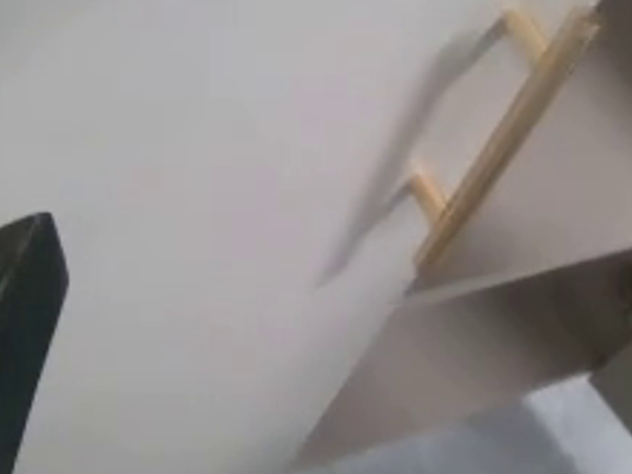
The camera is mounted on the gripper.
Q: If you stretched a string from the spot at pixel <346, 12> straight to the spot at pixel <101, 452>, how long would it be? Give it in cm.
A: around 32.9 centimetres
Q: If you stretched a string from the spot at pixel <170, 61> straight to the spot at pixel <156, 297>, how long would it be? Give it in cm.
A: around 14.2 centimetres
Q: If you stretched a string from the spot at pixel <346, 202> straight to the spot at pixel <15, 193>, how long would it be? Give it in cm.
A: around 14.1 centimetres
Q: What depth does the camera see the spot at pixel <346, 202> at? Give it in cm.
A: around 37.0 centimetres
